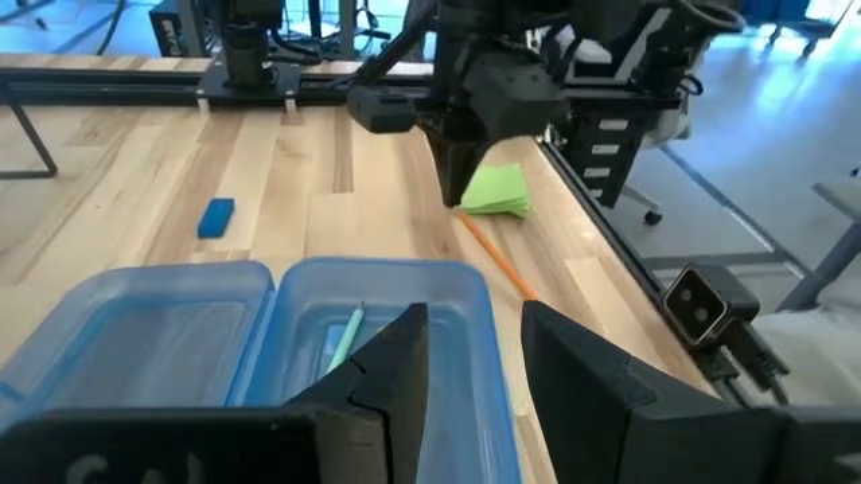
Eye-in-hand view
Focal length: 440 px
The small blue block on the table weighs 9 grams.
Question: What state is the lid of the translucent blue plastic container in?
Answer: Open

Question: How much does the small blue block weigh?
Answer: 9 grams

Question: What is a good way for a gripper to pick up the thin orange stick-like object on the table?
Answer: Pinch it gently across its middle

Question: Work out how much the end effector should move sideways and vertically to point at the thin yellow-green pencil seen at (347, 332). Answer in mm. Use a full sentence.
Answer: Lining the jaws up with the thin yellow-green pencil seen at (347, 332) requires a translation of 71 millimeters to the left and 104 millimeters down.

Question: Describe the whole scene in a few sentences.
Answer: A wooden tabletop holds an open translucent blue container with a light green pencil inside, along with a small blue block, an orange pencil and a pile of bright green squares. Black gripper jaws reach in from the bottom, and another dark robot arm hangs over the far side of the table. A workspace with a pale floor and equipment is visible behind.

